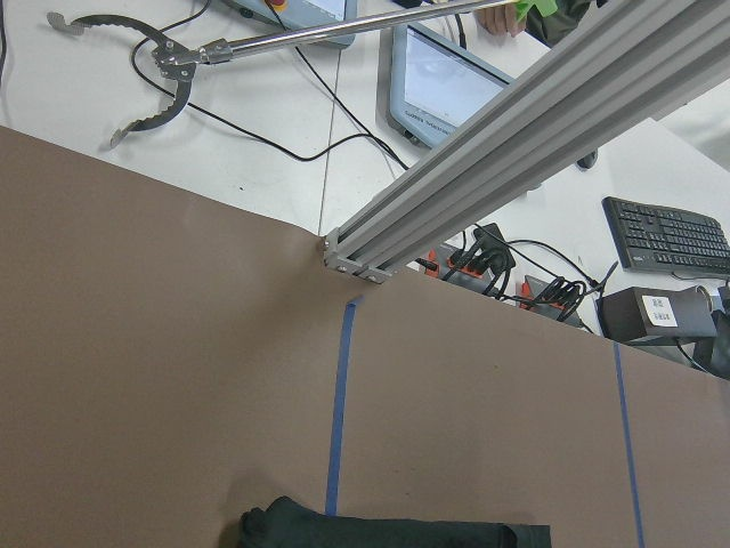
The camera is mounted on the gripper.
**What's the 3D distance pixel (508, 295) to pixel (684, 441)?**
0.299 m

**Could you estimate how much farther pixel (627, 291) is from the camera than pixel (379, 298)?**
0.341 m

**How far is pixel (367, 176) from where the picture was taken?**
0.706 m

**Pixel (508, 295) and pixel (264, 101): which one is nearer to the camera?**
Pixel (264, 101)

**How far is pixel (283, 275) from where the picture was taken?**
0.463 m

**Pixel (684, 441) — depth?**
0.705 m

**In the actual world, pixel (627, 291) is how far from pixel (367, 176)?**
0.470 m

